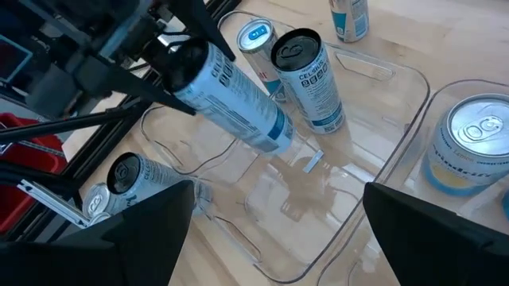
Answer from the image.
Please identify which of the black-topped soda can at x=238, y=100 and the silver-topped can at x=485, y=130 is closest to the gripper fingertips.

The black-topped soda can.

